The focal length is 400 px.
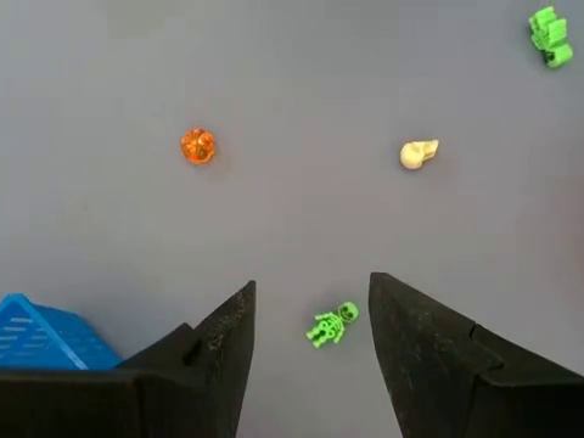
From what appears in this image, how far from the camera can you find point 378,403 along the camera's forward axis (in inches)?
9.51

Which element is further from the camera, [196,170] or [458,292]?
[196,170]

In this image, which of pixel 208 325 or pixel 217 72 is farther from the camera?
pixel 217 72

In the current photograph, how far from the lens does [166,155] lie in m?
0.273

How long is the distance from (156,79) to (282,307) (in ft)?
0.610

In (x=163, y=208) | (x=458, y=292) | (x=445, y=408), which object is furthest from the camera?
(x=163, y=208)

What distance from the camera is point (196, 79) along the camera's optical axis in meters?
0.279

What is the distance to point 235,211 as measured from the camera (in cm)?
26.4

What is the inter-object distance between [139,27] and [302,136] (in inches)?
5.97

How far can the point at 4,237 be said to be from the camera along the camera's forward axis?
27.6cm

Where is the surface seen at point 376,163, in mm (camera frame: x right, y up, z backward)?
(54, 36, -261)

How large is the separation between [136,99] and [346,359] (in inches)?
9.10

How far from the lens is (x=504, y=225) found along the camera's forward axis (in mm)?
250

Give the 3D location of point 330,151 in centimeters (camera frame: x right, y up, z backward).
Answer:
(2.5, 4.5, -26.5)

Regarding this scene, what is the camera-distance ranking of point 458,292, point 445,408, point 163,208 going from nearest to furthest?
point 445,408 → point 458,292 → point 163,208

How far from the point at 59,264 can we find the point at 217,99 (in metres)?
0.164

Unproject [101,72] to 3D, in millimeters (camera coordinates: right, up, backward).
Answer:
(-143, 110, -286)

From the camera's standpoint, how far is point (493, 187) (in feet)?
0.831

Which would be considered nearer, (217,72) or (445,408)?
(445,408)

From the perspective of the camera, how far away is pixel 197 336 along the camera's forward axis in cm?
6.6

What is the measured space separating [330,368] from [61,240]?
207 millimetres

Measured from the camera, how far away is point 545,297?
0.796ft

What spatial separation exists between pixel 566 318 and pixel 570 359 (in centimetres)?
2.4
